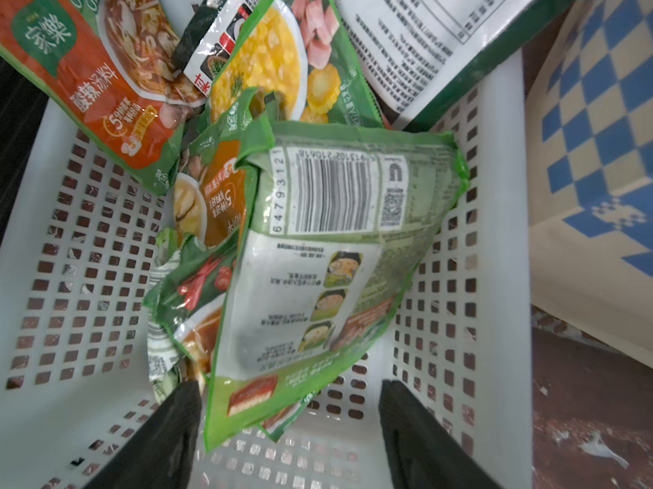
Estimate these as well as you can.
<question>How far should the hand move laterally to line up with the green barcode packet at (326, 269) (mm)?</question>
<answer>right by 15 mm</answer>
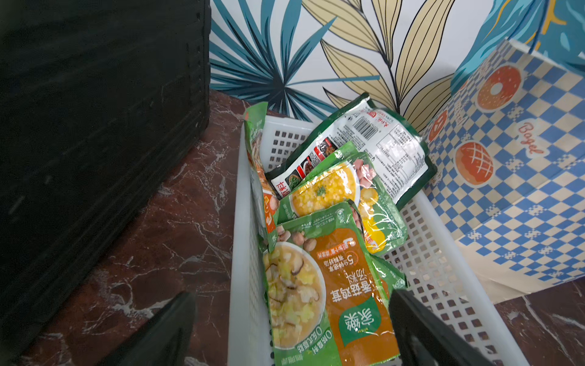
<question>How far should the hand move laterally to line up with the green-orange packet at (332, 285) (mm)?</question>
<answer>right by 45 mm</answer>
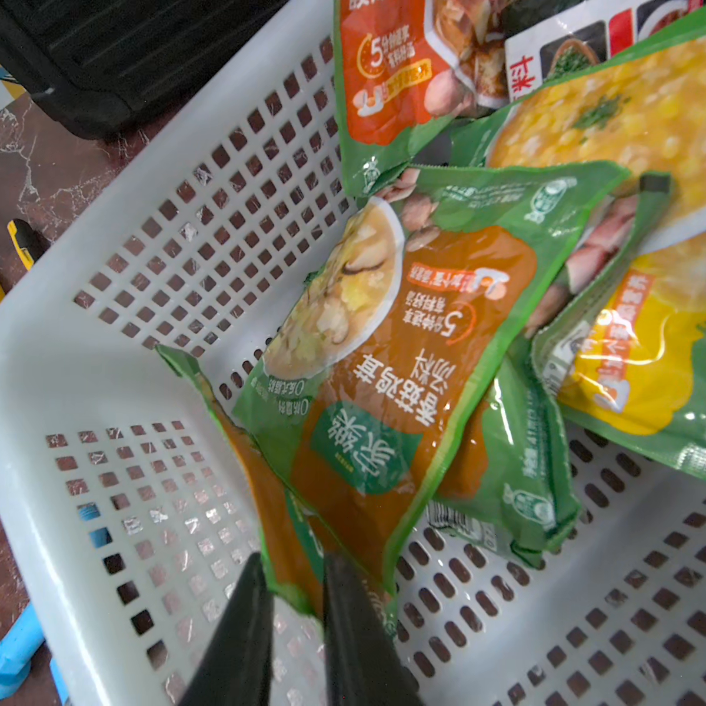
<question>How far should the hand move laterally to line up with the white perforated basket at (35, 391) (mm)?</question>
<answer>left by 109 mm</answer>
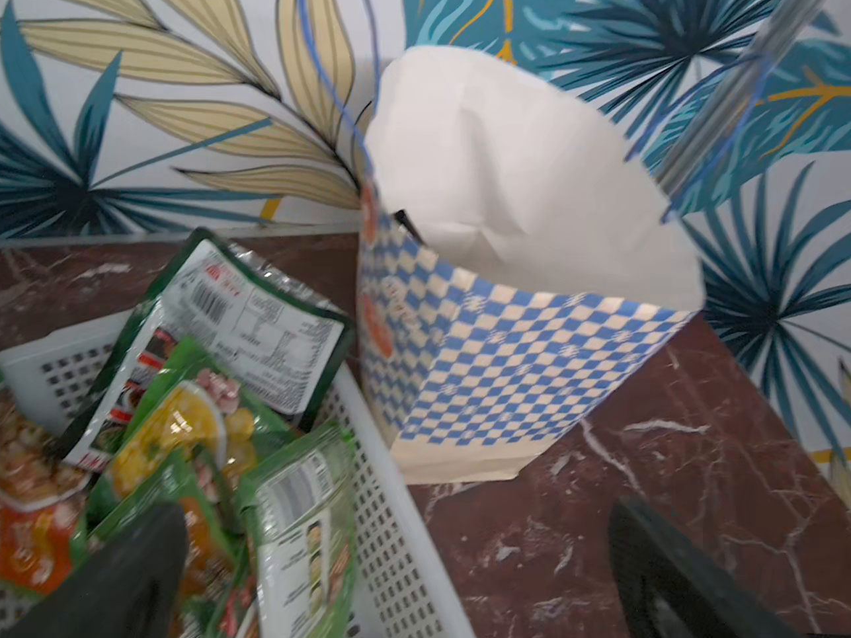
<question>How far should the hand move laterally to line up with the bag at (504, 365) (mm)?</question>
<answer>right by 74 mm</answer>
